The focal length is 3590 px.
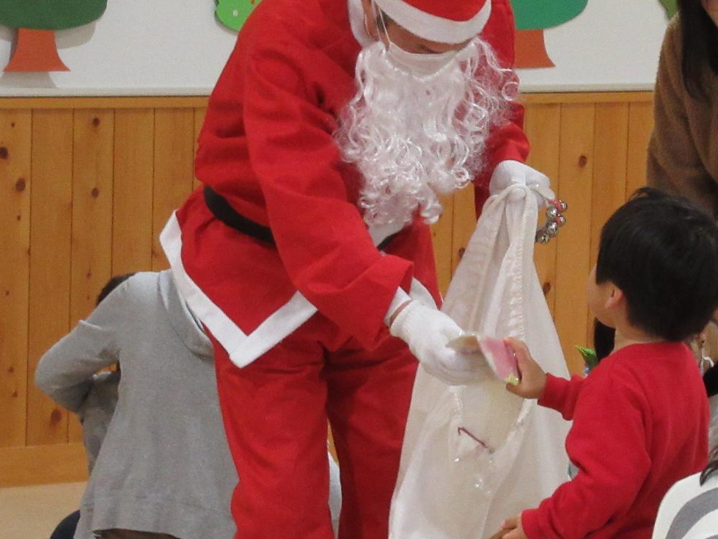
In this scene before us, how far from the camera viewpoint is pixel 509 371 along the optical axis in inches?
187

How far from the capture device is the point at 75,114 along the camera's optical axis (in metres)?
8.83

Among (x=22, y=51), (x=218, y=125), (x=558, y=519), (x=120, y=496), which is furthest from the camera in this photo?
(x=22, y=51)

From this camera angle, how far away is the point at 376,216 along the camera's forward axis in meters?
5.29

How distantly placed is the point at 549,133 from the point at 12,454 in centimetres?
191

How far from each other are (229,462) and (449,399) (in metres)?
1.75

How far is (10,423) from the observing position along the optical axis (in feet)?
29.4

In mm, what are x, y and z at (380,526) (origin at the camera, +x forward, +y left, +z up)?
(5567, -33, -398)

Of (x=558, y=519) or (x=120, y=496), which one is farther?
(x=120, y=496)

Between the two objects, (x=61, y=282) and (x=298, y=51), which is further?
(x=61, y=282)

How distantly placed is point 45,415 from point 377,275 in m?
4.21

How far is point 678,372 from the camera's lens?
4.59 meters

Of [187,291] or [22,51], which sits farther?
[22,51]

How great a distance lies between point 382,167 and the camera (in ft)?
16.9

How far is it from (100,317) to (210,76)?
2.21 meters

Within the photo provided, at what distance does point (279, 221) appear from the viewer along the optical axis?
4.99 meters

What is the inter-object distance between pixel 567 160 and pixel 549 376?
530 centimetres

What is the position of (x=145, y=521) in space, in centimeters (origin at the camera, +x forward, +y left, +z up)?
(662, 39, -46)

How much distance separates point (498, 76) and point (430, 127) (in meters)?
0.26

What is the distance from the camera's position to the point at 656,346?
15.0 feet

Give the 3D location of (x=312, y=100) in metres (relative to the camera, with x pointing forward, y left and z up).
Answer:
(5.13, 0.07, 0.24)

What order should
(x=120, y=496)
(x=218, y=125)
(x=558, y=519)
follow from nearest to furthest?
(x=558, y=519)
(x=218, y=125)
(x=120, y=496)

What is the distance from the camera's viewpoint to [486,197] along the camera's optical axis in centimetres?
554
